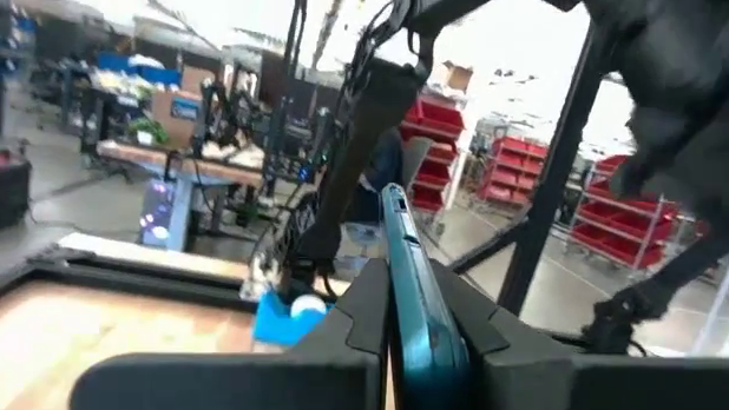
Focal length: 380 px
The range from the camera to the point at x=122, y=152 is 196.2 cm.
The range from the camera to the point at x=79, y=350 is 43.6 cm.
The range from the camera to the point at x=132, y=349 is 46.2 cm.
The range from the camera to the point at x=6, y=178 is 256.3 cm.
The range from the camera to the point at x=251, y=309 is 60.9 cm.
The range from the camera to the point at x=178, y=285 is 60.3 cm.
